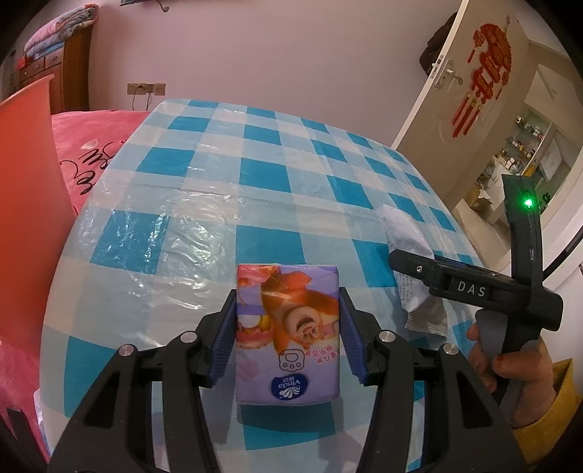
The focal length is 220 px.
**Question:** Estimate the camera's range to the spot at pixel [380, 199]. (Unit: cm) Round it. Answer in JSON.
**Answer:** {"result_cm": 29}

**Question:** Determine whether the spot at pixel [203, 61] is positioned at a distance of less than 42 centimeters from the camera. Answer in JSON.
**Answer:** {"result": false}

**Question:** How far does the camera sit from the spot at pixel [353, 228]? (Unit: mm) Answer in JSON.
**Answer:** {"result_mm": 228}

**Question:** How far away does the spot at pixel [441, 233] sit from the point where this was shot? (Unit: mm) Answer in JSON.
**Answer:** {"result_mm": 305}

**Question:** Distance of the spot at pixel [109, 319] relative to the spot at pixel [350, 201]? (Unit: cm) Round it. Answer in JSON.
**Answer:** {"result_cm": 26}

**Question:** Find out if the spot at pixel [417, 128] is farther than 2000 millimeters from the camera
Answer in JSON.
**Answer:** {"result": false}

